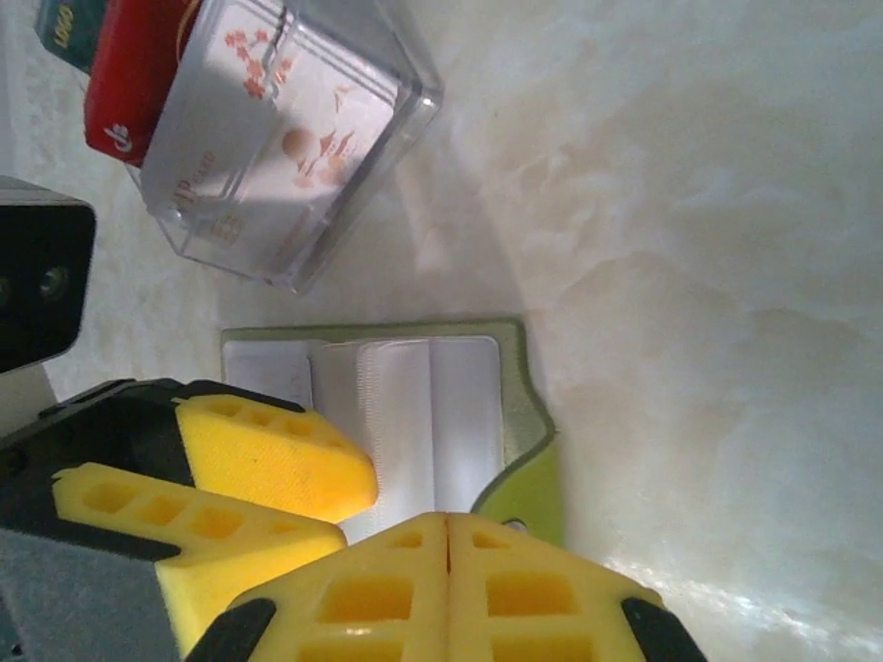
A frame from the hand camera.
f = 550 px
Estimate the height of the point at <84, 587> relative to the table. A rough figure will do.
10cm
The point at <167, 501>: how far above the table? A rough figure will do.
9cm
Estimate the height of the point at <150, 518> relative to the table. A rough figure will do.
9cm
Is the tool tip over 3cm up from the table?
Yes
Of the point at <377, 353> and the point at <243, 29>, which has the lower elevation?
The point at <377, 353>
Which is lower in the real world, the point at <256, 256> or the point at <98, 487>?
The point at <256, 256>
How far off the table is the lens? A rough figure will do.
13cm
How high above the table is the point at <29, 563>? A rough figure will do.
11cm
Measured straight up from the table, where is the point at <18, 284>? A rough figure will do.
10cm
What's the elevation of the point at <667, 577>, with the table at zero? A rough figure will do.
0cm
